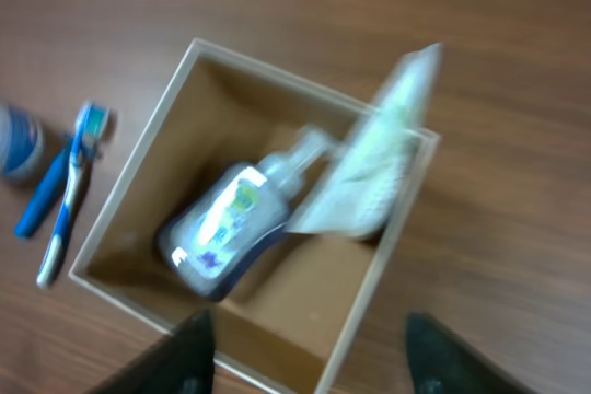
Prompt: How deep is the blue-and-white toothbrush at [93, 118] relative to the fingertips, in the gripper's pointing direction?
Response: 283 mm

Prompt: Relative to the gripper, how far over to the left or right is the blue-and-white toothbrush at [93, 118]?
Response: 231 mm to the left

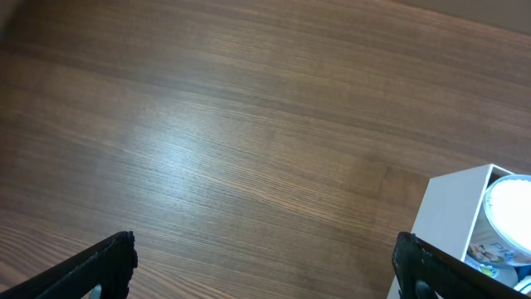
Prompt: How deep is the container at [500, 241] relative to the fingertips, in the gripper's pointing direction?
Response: 114 mm

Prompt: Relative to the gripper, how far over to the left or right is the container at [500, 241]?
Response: 217 mm to the right

